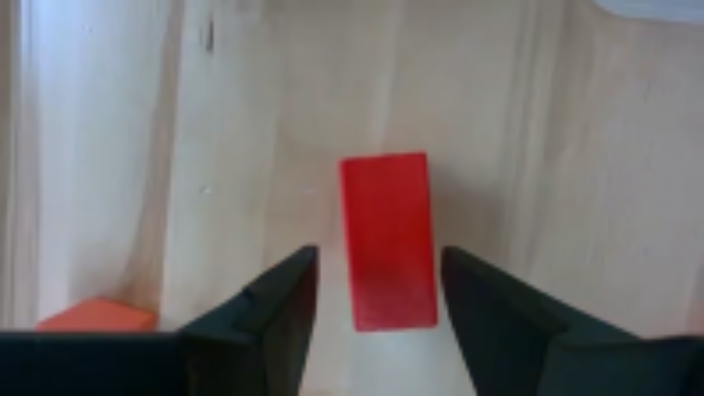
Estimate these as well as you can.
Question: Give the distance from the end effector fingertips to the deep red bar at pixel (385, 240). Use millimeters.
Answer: I estimate 11 mm.

